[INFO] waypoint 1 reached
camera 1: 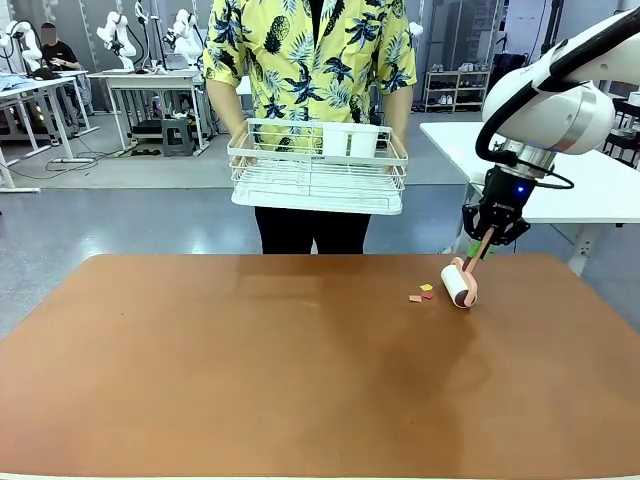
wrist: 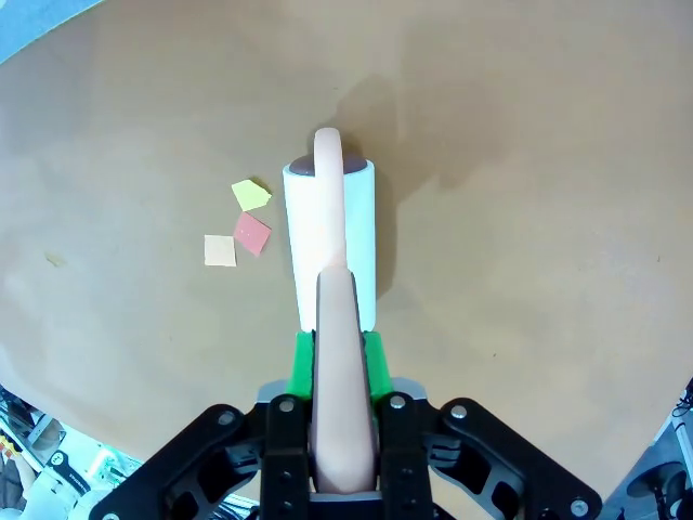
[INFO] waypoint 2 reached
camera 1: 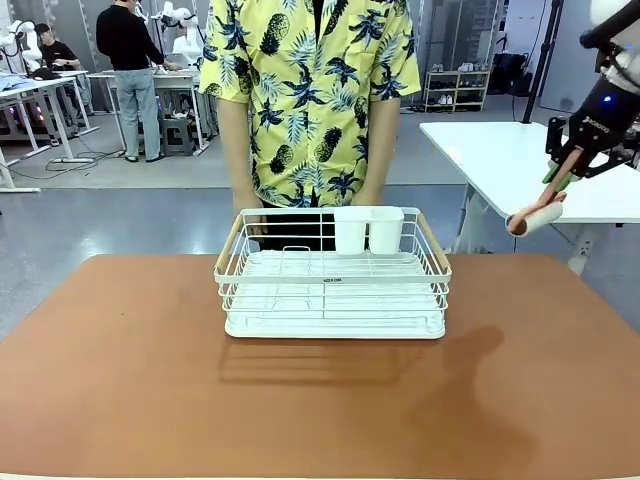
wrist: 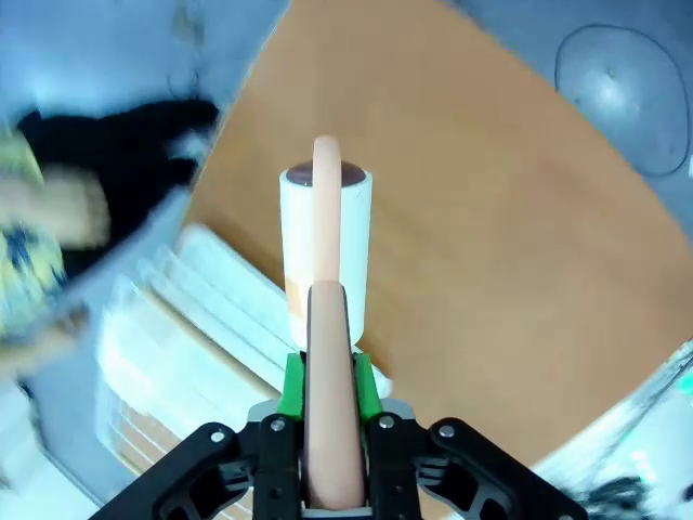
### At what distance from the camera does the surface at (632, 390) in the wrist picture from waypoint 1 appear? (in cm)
~25.9 cm

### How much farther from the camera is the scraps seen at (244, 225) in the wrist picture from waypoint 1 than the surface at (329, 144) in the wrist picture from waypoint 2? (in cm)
7.9 cm

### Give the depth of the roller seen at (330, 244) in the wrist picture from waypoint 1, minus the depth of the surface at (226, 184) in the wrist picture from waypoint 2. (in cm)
-22.8 cm

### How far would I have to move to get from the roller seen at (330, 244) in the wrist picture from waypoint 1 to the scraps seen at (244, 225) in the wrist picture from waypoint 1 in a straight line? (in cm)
~10.2 cm

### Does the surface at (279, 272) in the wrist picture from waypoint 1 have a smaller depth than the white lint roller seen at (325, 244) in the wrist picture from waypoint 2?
no

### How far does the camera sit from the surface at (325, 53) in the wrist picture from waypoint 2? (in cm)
~35.9 cm

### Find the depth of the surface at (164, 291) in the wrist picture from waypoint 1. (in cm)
~32.0 cm

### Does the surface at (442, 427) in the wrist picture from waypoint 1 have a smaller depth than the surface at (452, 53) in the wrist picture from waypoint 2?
yes

